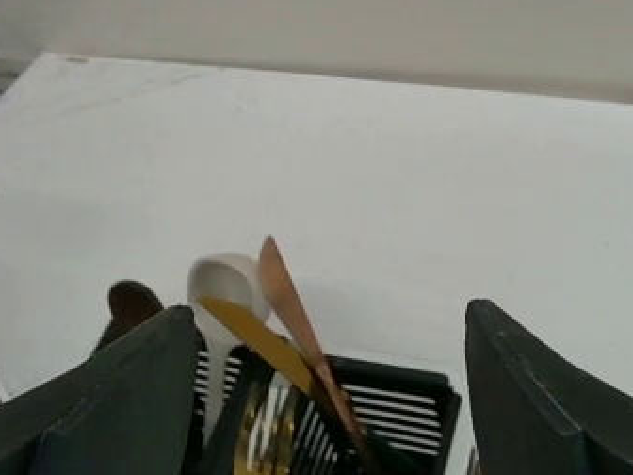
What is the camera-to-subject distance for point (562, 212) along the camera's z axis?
0.573 meters

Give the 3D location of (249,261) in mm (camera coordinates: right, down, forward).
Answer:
(-33, 12, 381)

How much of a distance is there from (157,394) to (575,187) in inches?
20.63

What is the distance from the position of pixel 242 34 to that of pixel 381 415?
1.547 ft

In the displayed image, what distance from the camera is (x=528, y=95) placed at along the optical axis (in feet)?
2.181

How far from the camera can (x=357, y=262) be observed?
0.582 m

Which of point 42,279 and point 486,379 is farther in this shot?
point 42,279

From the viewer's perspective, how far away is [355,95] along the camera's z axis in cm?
71.3

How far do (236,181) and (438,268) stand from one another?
0.208 m

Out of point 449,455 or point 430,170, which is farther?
point 430,170

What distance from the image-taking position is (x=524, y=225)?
0.572m

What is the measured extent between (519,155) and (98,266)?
0.366 meters

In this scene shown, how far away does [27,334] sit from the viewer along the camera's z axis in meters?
0.604

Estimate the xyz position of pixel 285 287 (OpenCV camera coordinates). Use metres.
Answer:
(-0.015, 0.025, 0.372)

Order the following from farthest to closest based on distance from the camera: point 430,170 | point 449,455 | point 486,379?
point 430,170 > point 449,455 > point 486,379

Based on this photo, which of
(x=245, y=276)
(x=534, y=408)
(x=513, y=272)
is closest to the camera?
(x=534, y=408)

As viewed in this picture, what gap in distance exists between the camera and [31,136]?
77.5 cm

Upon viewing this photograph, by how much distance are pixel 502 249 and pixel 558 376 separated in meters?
0.476

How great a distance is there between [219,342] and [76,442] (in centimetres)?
30.4

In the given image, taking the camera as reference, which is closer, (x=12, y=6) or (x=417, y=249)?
(x=417, y=249)

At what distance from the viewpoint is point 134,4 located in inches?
30.08

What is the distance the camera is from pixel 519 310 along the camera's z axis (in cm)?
52.4

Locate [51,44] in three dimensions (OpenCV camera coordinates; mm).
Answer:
(-302, -221, 861)
